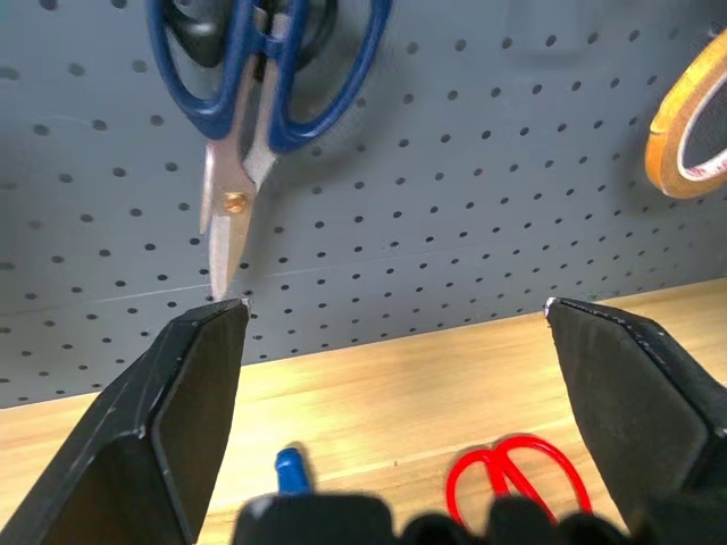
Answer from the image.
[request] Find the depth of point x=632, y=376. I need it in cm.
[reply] 7.5 cm
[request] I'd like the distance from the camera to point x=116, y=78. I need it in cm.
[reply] 19.0 cm
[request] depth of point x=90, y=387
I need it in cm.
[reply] 33.0 cm
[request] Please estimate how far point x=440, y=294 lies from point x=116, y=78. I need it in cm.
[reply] 24.6 cm
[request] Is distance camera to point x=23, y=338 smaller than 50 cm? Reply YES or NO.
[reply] YES
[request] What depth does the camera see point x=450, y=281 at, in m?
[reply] 0.335 m
